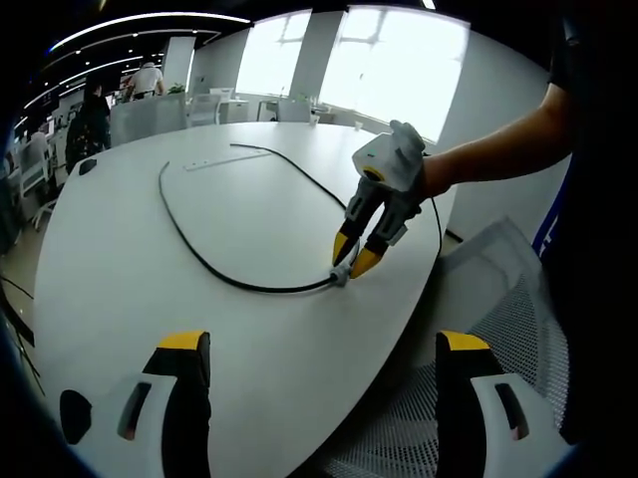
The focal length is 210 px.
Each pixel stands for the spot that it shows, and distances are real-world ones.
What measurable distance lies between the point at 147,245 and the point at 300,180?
0.386 metres

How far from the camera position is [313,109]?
2759 mm

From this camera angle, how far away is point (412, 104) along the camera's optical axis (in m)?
2.039

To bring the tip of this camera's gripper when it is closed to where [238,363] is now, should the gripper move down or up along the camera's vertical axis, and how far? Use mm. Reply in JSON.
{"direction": "down", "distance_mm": 58}

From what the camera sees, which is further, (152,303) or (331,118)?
(331,118)

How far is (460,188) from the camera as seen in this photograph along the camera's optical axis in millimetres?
2006

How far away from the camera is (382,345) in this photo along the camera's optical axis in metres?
0.219

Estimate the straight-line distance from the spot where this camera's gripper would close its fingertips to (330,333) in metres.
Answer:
0.113

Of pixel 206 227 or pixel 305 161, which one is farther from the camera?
pixel 305 161

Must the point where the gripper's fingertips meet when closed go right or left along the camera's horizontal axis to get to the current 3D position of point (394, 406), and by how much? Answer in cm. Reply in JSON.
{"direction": "right", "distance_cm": 7.2}

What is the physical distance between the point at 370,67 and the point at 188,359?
326.2 cm

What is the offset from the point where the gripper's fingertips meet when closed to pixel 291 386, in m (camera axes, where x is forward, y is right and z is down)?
(0.047, -0.032, 0.077)

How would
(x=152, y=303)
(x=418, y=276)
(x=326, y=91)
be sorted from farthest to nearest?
(x=326, y=91) > (x=418, y=276) > (x=152, y=303)

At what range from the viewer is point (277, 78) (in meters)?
3.050

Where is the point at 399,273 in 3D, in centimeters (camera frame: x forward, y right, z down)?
(32.5, 12.5, 5.1)

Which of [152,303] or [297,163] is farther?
[297,163]

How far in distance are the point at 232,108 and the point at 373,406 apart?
4.085 m

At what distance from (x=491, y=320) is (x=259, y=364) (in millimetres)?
277

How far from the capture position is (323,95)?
2739mm

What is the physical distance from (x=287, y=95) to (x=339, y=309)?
156.58 inches

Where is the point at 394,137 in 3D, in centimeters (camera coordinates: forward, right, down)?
(20.0, 7.8, -11.3)

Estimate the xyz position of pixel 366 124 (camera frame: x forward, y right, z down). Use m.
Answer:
(2.519, 0.597, -1.591)

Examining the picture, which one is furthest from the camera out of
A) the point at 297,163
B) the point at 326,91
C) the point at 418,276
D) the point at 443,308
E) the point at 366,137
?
the point at 326,91

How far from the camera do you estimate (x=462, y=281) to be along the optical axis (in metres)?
0.312

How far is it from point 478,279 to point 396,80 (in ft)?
9.294

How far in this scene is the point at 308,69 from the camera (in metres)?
2.625

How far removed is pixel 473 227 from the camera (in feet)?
6.683
